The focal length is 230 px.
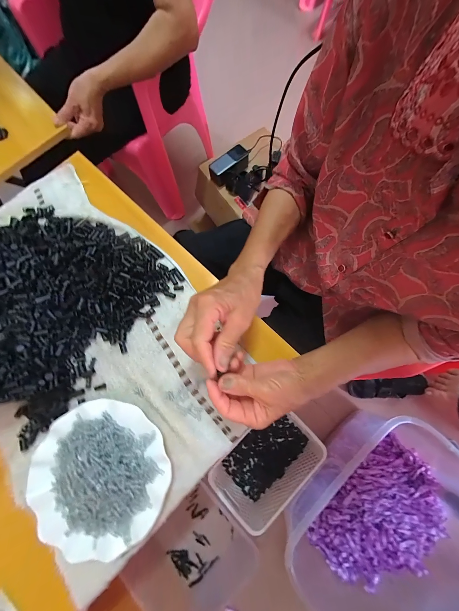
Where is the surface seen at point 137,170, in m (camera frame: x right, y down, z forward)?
(-0.322, -0.470, 0.792)

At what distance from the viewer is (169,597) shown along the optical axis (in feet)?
2.103

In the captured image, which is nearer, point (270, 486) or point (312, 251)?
point (312, 251)

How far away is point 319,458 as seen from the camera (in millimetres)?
642

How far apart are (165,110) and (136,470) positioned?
90.6cm

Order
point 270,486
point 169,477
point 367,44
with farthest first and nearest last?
point 270,486, point 169,477, point 367,44

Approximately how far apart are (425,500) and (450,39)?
0.917 meters

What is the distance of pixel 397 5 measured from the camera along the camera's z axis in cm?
16.5

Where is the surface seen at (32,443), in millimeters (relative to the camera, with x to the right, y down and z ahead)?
(-289, 203, 333)

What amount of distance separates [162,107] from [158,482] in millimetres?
913

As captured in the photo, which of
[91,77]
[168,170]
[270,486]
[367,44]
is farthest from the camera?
[168,170]

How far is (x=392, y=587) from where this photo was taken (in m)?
0.571

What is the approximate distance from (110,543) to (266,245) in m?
0.434

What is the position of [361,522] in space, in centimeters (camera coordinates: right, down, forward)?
(35.7, 58.9, 61.5)

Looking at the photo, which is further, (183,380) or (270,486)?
(270,486)

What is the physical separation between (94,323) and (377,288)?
0.431 m

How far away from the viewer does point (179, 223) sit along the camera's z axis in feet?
3.185

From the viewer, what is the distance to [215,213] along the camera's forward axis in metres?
0.776

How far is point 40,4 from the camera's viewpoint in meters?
0.631

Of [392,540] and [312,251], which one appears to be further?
[392,540]

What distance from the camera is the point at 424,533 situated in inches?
22.07

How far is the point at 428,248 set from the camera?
238 mm

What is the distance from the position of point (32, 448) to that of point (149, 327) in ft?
0.773
